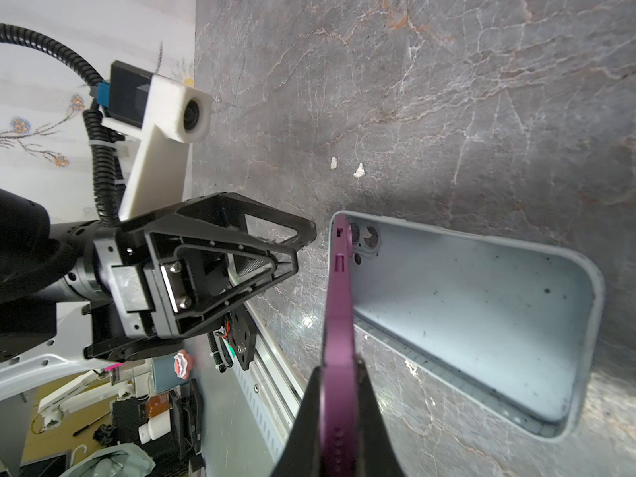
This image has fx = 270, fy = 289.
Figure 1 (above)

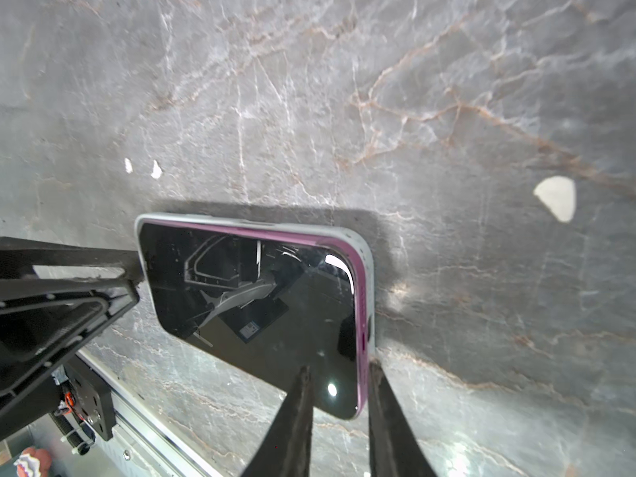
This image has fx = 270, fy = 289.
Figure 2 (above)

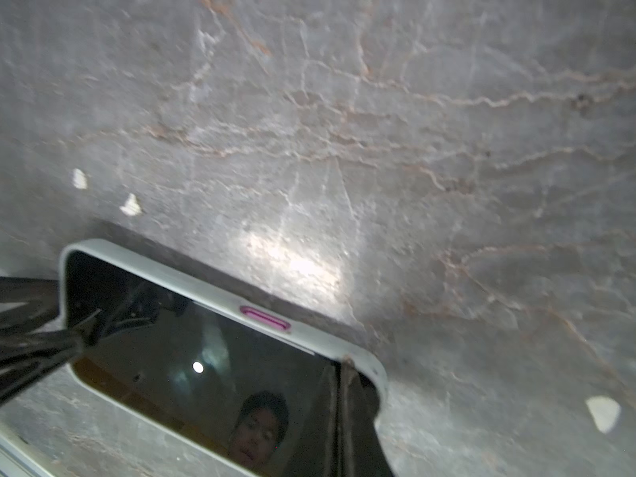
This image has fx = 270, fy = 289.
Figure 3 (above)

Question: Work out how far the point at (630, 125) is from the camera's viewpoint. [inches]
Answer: 2.5 in

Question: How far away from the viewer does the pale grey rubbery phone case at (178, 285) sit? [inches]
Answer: 4.5 in

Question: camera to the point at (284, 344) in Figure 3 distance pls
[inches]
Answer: 4.2 in

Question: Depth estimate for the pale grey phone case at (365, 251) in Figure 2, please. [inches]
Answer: 4.0 in

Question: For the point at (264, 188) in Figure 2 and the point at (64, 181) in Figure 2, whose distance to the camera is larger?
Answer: the point at (64, 181) in Figure 2

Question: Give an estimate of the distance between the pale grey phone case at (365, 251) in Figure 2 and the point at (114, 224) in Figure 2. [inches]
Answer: 7.8 in

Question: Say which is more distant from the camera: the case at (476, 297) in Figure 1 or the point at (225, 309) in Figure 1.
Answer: the point at (225, 309) in Figure 1

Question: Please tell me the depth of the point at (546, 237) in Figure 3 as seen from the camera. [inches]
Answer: 2.9 in

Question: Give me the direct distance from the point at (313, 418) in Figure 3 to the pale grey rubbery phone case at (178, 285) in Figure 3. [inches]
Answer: 2.9 in

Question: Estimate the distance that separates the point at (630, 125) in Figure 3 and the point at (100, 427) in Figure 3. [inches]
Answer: 10.8 in

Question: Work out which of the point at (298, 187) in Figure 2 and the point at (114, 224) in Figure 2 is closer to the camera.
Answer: the point at (298, 187) in Figure 2

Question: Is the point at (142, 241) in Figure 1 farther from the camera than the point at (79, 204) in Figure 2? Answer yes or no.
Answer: no

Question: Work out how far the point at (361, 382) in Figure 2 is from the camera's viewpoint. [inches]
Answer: 4.1 in

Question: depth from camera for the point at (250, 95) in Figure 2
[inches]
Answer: 4.6 in

